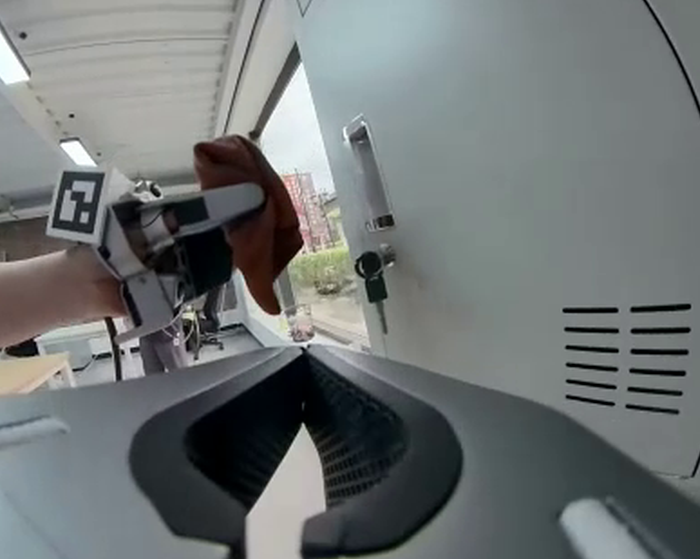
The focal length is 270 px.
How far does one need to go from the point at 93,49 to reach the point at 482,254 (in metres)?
2.561

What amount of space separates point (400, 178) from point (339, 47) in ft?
0.498

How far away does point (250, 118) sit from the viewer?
2.337 m

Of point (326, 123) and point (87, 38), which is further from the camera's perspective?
point (87, 38)

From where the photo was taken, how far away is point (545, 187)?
12.5 centimetres

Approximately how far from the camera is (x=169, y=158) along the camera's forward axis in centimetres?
275.8

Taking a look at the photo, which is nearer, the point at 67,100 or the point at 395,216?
the point at 395,216

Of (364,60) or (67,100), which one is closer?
(364,60)

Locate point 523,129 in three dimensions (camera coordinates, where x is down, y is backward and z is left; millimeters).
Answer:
(-73, -121, -95)

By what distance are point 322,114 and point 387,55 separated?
117 mm

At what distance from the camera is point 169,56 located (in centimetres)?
135.9

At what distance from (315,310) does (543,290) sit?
2430mm

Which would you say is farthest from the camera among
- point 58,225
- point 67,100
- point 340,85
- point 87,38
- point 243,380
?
point 67,100

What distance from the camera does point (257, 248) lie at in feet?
0.698

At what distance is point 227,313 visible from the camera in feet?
11.913

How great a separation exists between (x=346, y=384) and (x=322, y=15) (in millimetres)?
334

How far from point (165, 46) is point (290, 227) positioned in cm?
231.0

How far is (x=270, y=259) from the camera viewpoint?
0.717 ft

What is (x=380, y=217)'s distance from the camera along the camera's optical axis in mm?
241

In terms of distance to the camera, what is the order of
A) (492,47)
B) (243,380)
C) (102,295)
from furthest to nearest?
(102,295), (492,47), (243,380)

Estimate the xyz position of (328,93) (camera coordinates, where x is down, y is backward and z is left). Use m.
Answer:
(-0.196, -0.246, 0.018)

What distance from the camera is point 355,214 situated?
0.272m

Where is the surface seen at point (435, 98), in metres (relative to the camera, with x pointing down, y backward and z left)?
(-0.116, -0.155, -0.061)
